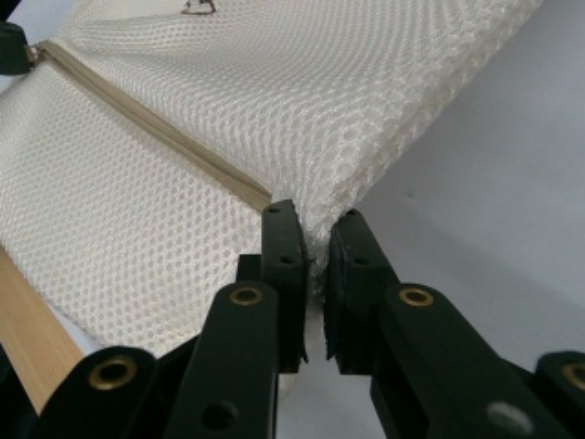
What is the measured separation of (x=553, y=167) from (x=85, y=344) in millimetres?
257

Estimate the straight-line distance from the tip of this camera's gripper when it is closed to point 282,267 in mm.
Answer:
36

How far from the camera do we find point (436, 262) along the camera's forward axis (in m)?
0.153

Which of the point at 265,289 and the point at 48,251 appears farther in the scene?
the point at 48,251

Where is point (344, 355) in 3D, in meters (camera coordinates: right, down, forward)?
(0.010, 0.027, 0.080)

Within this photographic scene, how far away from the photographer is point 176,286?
0.494ft

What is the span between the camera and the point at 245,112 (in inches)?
5.83

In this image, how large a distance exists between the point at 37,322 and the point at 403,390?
0.281m

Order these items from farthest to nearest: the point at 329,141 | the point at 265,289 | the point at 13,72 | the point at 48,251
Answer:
1. the point at 13,72
2. the point at 48,251
3. the point at 329,141
4. the point at 265,289

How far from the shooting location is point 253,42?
21.2cm

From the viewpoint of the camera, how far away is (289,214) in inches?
3.94

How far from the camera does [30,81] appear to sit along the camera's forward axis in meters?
0.242

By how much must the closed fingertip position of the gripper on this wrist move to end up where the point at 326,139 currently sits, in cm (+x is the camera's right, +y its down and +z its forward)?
(0.6, -2.9, 0.1)

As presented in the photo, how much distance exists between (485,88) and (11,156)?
0.808 feet

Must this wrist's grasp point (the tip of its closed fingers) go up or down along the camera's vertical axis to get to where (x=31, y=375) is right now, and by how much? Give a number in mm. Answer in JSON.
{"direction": "down", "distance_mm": 95}

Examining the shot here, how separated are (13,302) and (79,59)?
0.185m

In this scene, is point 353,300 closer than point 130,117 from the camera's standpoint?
Yes

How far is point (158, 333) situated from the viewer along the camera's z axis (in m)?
0.149

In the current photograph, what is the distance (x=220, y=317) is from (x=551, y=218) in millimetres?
128

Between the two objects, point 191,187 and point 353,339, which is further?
point 191,187

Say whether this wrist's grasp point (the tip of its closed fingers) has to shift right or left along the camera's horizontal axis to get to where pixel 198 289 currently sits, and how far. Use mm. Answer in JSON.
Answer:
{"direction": "left", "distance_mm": 38}

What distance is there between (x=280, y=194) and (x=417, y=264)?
0.063m

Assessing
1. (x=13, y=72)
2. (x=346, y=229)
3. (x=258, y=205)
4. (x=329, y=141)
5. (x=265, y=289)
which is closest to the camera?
(x=265, y=289)

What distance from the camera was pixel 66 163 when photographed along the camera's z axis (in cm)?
20.3

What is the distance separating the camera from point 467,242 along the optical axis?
15.1 cm

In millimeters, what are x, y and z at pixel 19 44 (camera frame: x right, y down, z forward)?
(-160, -102, 224)

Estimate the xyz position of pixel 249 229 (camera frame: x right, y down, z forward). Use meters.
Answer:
(-0.016, 0.004, 0.143)
